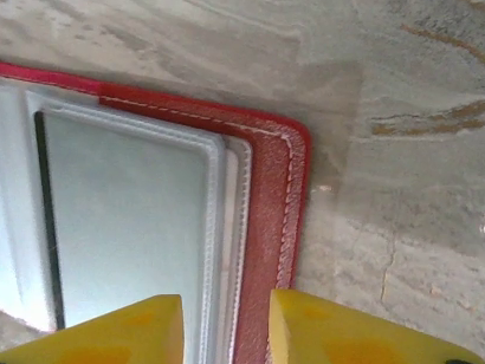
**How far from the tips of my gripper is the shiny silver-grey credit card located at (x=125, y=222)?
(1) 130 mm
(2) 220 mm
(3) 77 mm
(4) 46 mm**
4

